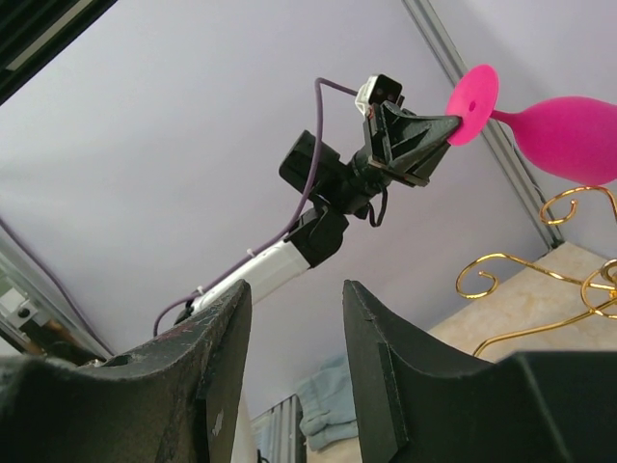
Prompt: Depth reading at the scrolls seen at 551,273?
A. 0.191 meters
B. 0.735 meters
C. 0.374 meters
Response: B. 0.735 meters

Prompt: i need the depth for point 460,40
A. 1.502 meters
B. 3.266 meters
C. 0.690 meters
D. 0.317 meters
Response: C. 0.690 meters

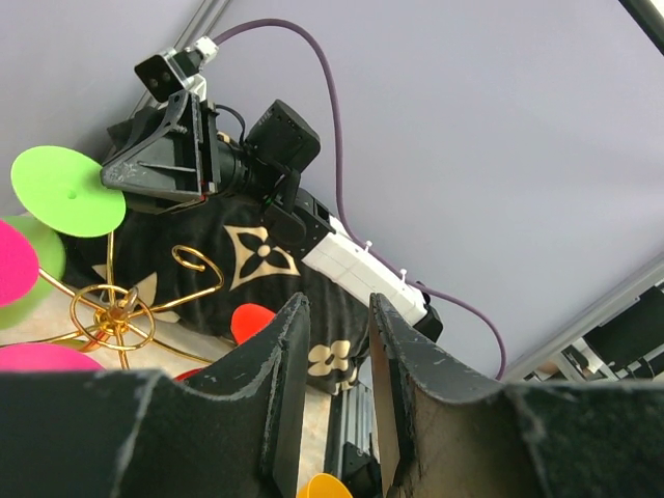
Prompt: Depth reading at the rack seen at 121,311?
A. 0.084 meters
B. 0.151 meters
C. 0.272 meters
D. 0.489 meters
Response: C. 0.272 meters

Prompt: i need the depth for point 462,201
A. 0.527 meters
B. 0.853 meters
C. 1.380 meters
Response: B. 0.853 meters

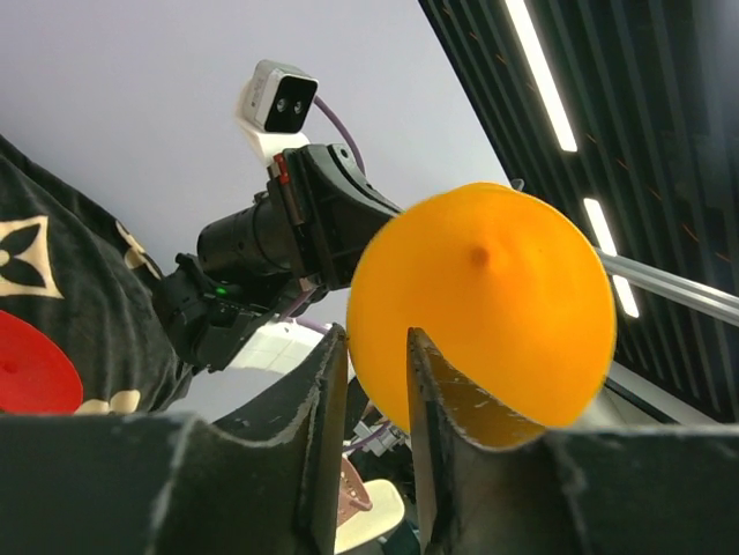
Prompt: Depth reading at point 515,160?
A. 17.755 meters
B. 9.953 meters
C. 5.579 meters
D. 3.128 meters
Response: D. 3.128 meters

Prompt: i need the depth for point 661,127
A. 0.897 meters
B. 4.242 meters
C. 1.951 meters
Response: C. 1.951 meters

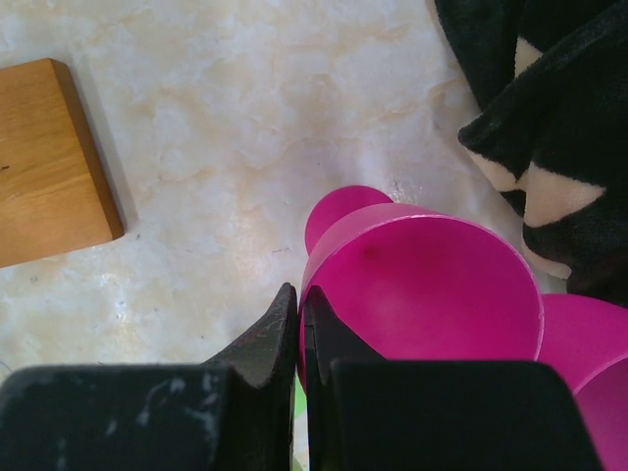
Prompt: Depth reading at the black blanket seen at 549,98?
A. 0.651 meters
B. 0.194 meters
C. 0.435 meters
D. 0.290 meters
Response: B. 0.194 meters

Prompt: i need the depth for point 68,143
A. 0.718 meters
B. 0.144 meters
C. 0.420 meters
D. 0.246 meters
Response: D. 0.246 meters

